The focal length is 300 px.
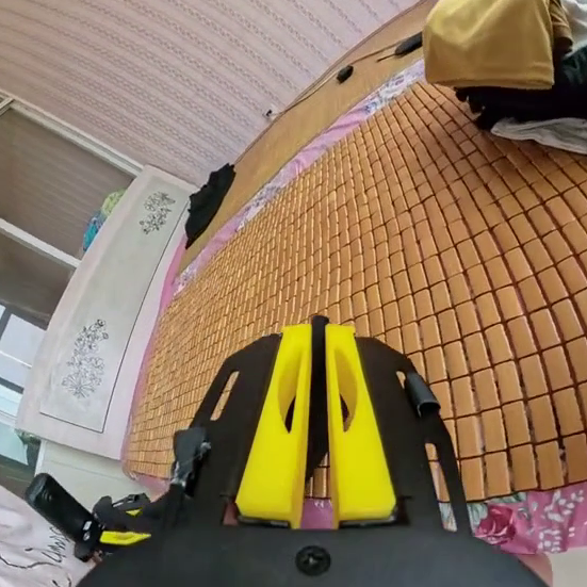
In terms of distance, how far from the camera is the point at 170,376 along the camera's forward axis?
1.15m

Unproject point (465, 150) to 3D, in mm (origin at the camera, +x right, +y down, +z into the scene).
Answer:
(291, -256, 435)

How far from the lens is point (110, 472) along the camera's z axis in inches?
55.14

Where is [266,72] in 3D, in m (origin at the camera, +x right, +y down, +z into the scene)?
(-0.197, -1.455, 1.680)

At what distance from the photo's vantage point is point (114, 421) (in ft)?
4.92

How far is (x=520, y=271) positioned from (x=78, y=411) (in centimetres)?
203.5

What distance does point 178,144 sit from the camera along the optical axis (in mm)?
2140

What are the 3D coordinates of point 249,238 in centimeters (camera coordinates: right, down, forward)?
(-16.1, -20.4, 108.3)

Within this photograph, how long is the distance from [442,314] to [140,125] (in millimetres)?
2554

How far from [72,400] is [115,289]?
2.519 feet

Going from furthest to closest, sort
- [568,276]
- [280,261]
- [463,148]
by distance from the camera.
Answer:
[280,261], [463,148], [568,276]

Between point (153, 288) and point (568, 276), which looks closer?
point (568, 276)

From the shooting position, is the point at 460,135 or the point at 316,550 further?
the point at 460,135

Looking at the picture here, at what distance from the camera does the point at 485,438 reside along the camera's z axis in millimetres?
242

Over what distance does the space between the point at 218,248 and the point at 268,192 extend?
0.38m

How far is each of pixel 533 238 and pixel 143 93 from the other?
2.48 metres

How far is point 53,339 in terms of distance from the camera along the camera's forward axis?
1499mm

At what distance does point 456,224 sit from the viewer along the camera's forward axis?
0.39 metres

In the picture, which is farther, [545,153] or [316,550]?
[545,153]

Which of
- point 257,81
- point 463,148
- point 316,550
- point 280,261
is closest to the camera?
point 316,550

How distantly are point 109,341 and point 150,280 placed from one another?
0.51m

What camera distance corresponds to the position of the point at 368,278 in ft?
1.61

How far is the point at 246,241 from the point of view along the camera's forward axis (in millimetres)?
1095
